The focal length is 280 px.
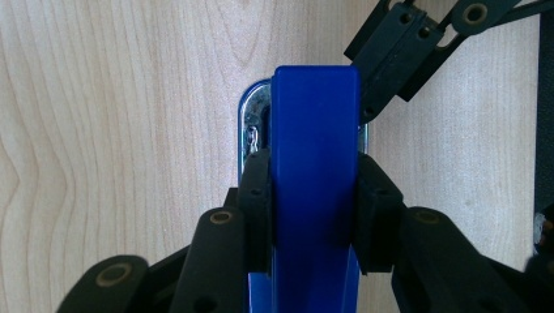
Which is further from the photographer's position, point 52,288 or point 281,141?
point 52,288

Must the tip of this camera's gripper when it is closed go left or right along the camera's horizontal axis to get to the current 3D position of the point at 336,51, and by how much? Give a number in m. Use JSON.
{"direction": "right", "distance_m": 0.018}

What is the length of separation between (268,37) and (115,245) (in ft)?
0.41

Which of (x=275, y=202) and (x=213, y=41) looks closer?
(x=275, y=202)

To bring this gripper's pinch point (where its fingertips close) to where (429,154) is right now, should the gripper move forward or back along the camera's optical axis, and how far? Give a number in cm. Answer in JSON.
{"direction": "forward", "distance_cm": 1.9}

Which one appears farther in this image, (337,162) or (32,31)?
(32,31)

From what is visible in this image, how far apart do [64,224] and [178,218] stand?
0.06 metres

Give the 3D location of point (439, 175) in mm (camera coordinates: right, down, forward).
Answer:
(76, 9, 133)

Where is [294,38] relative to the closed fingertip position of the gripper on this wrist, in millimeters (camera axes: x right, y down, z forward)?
(-2, -62, 17)

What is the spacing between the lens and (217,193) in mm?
137

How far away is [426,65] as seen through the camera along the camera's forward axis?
0.08m

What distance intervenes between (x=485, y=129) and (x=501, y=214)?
0.04 m

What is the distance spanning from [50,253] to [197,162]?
0.09 metres

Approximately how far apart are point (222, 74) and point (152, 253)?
0.10 metres

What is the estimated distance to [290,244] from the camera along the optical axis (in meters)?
0.07

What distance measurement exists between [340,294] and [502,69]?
12.6cm

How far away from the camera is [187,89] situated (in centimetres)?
13.4

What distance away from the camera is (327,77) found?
6.8cm

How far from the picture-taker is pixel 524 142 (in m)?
0.13

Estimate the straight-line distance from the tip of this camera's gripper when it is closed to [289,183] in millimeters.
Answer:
44

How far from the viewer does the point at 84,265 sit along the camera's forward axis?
142mm

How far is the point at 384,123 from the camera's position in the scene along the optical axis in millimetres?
132

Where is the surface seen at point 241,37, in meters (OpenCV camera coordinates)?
(-0.017, -0.056, 0.132)

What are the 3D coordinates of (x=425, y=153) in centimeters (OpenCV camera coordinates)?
(6.9, -0.2, 13.2)

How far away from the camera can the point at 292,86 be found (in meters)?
0.07
